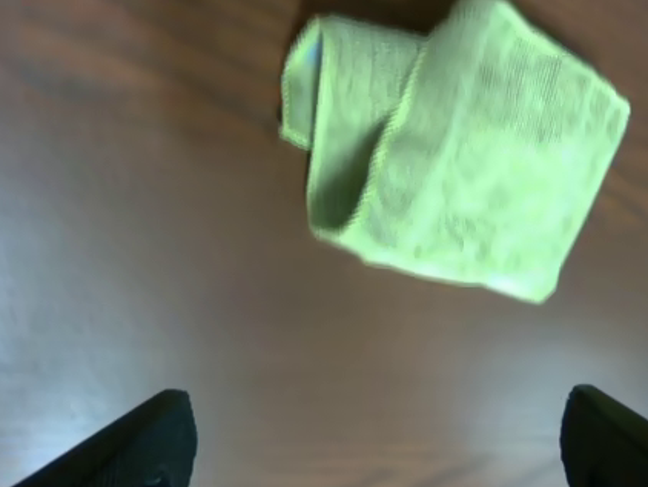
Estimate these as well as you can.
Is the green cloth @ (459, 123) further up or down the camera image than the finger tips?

up

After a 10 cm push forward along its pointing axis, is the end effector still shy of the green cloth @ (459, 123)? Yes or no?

yes

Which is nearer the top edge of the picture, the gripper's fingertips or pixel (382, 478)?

the gripper's fingertips

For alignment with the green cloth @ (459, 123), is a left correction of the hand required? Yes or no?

no

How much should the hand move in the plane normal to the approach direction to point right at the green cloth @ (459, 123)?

3.7 cm to the right, then 2.3 cm up

